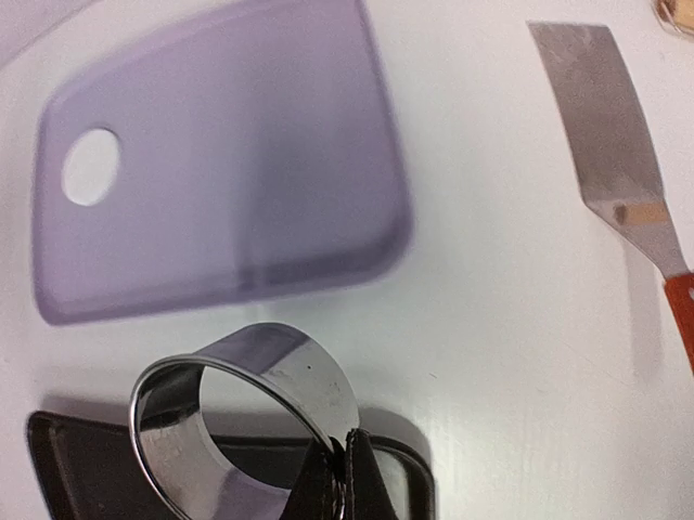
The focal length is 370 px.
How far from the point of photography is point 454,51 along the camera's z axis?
20.9cm

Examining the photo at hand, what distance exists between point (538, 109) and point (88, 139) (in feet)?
1.103

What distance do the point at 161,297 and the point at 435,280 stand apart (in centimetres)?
17.6

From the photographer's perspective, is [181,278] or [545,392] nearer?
[545,392]

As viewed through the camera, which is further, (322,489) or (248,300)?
(248,300)

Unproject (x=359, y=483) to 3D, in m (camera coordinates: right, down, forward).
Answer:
(0.004, 0.044, 0.065)

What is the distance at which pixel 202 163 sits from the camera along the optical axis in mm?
230

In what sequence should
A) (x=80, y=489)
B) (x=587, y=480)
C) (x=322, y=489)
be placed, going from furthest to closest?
(x=80, y=489)
(x=587, y=480)
(x=322, y=489)

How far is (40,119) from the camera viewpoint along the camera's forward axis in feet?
0.889

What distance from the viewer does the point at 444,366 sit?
199mm

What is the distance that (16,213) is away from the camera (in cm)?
26.9

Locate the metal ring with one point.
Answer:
[283,374]

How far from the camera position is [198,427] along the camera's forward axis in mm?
118

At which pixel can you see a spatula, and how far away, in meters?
(607, 120), 0.189 meters

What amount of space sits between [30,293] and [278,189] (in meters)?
0.258

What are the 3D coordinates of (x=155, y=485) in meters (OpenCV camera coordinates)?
(-0.058, 0.071, 0.093)

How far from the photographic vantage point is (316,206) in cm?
21.5

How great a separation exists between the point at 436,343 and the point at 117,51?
1.141 feet

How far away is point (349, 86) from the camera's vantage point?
0.706 ft
